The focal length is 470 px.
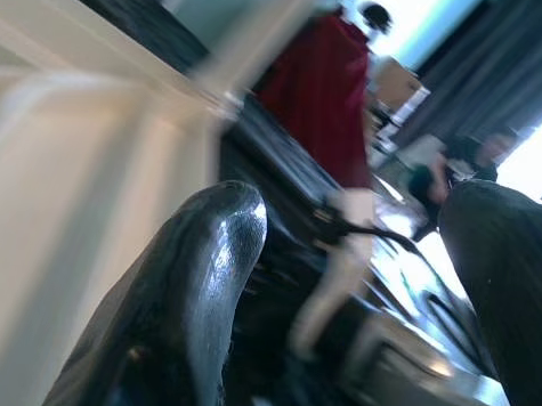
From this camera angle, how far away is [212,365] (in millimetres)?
71

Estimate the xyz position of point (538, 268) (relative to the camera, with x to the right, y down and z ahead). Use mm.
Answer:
(39, 10, 64)

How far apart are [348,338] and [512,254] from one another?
26.3 centimetres

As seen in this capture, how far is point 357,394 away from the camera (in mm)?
317

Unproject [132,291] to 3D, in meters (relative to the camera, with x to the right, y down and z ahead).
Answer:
(-0.019, 0.012, 0.065)

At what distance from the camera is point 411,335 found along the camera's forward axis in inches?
12.34

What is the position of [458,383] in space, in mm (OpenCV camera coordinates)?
(122, 118, 296)

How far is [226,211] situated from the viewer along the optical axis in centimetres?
8.2

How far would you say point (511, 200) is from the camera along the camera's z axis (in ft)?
0.252

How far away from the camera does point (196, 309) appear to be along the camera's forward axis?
0.215 feet

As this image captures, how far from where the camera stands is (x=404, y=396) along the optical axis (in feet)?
0.999

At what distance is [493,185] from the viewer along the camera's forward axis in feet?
0.281

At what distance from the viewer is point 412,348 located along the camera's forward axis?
0.309 m
